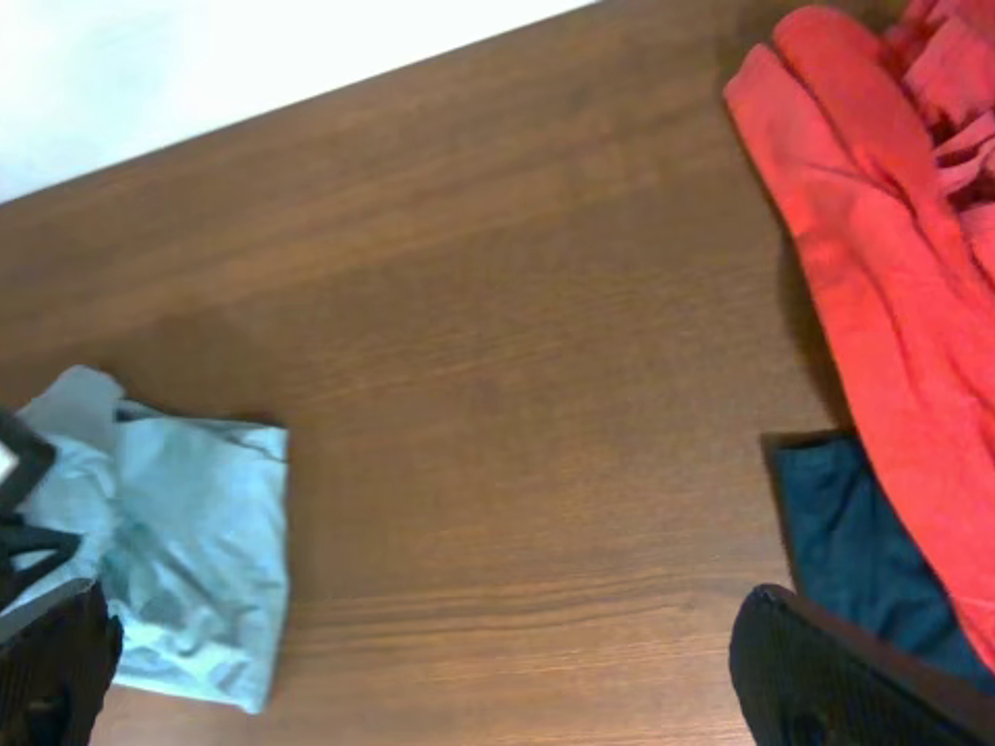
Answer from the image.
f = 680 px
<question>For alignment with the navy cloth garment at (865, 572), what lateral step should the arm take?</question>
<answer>25 cm to the right, approximately.</answer>
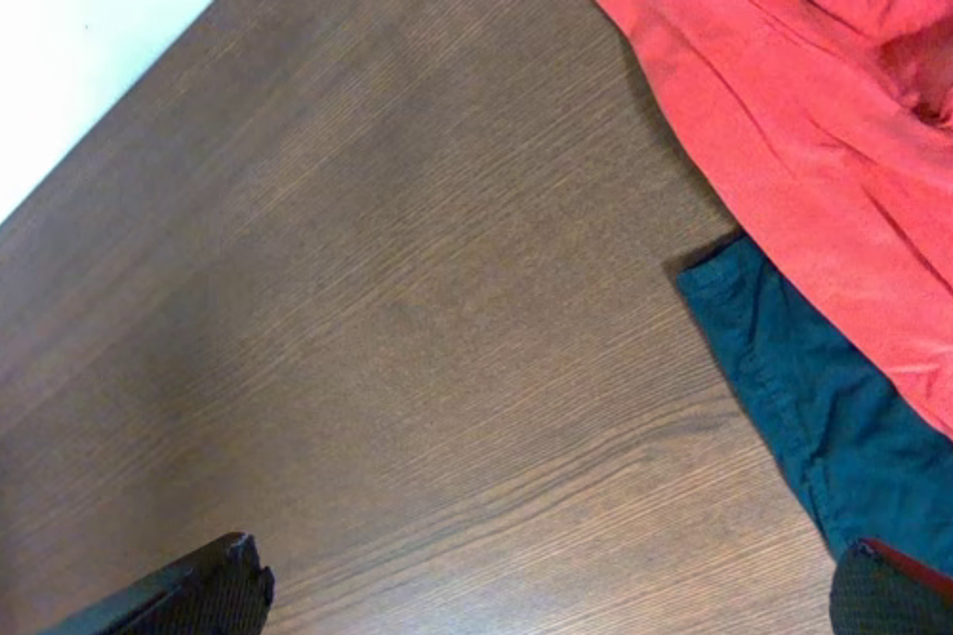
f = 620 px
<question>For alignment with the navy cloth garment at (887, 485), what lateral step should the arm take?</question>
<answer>17 cm to the right, approximately.</answer>
